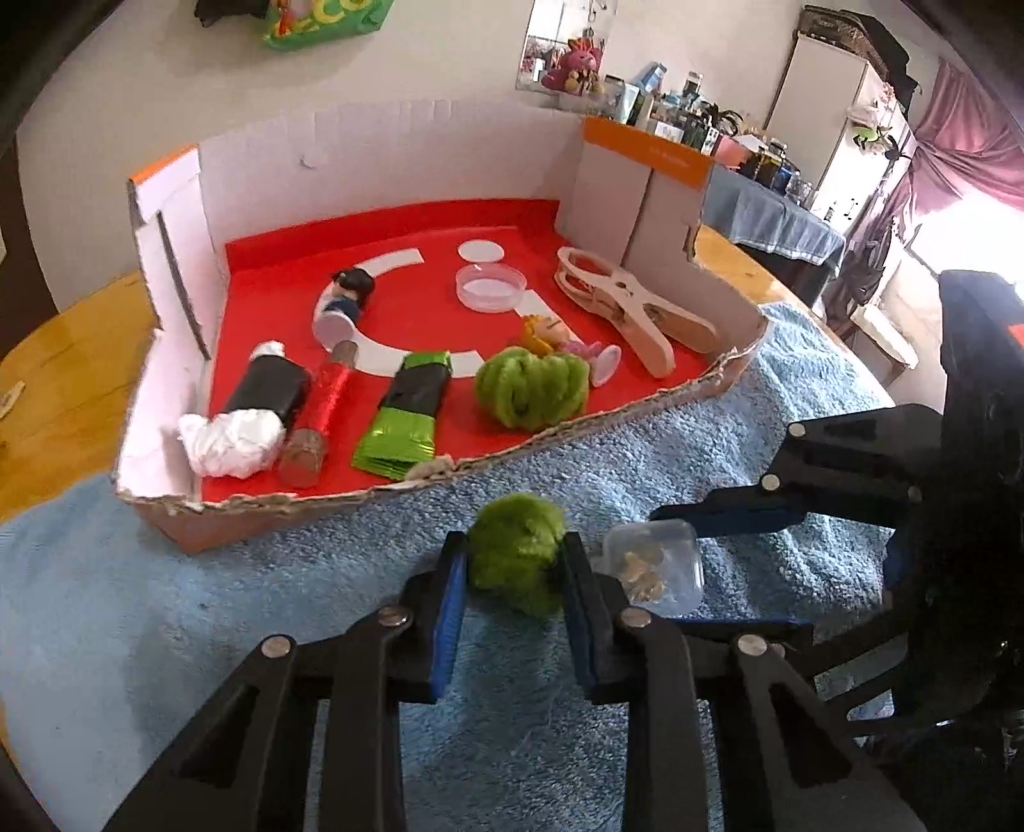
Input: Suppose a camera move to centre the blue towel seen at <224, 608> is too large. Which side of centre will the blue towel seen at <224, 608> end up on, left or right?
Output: right
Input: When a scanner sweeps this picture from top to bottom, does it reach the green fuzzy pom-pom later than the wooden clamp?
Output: yes
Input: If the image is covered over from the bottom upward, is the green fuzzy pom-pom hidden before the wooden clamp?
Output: yes
